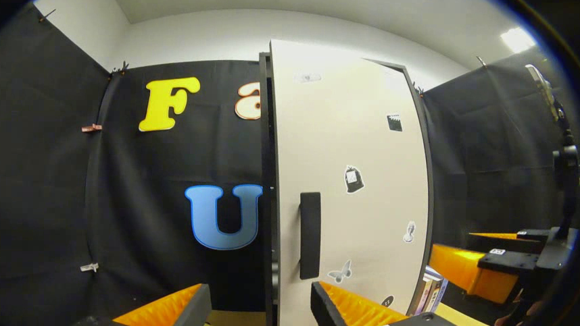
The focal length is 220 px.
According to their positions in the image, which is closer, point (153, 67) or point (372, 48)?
point (153, 67)

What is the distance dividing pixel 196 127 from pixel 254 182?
37.5 cm

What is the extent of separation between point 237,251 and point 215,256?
94mm

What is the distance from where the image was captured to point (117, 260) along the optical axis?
0.63 metres

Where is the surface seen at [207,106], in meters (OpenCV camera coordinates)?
(-0.362, -0.298, 0.904)

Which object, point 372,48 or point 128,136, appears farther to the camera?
point 372,48

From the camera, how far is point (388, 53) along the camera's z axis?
4.027 feet

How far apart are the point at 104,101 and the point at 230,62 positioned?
70.4cm

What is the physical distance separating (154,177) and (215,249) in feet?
1.42

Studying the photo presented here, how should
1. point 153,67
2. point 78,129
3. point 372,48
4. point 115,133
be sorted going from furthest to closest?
point 372,48 → point 153,67 → point 115,133 → point 78,129

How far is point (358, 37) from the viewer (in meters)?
1.23

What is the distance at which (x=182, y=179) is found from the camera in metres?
0.80

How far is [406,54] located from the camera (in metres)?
1.24

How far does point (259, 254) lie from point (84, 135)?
1001 mm

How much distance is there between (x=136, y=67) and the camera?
2.838 ft

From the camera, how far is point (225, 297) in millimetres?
726

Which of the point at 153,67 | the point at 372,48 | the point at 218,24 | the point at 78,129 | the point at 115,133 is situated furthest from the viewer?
the point at 372,48

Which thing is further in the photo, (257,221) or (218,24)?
(218,24)

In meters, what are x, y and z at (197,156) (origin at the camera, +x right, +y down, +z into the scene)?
(-0.383, -0.038, 0.839)

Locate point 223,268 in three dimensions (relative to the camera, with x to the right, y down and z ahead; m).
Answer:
(-0.262, 0.493, 0.755)

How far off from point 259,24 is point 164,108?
0.88m

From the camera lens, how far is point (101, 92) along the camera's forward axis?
74.0 centimetres

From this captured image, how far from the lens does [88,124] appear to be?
0.66 meters
